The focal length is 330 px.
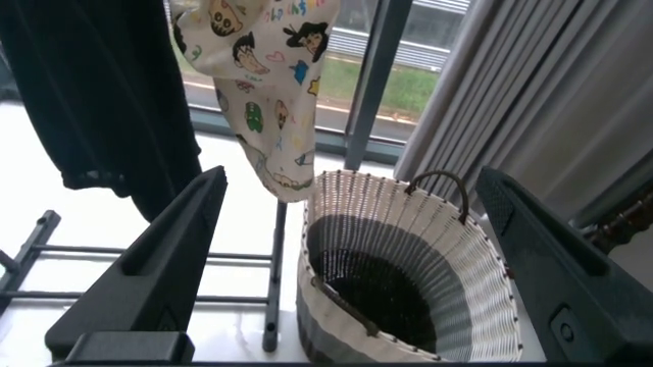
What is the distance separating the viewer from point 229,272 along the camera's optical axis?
103.3 cm

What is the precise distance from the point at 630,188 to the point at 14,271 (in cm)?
204.7

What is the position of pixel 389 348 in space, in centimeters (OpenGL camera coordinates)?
(10.7, -27.5, -54.6)

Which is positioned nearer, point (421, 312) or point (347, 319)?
point (347, 319)

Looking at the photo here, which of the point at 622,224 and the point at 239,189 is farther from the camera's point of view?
the point at 239,189

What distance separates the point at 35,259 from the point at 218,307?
550 mm

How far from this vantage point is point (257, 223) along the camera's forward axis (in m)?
1.162

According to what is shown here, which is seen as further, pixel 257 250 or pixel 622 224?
pixel 257 250

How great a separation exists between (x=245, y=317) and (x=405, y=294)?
470 millimetres

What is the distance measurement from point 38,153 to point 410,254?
132.7 centimetres

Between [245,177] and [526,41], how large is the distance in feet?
3.310

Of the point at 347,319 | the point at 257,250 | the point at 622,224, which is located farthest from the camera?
the point at 257,250

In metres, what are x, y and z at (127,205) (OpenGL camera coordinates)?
(-0.671, -0.074, -1.106)

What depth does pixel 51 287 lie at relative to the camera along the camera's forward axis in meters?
0.898

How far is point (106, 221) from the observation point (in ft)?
3.460

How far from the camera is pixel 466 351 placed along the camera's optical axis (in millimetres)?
694

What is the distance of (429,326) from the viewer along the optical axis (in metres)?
0.868

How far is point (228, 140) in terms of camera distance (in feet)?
4.684

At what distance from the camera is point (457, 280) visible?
78.6 centimetres

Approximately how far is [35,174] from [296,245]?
924 mm

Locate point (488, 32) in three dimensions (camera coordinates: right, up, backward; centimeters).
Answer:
(43.8, 40.7, -87.5)

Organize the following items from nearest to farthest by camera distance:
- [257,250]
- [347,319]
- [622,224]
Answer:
1. [347,319]
2. [622,224]
3. [257,250]

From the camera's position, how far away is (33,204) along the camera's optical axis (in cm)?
103.8
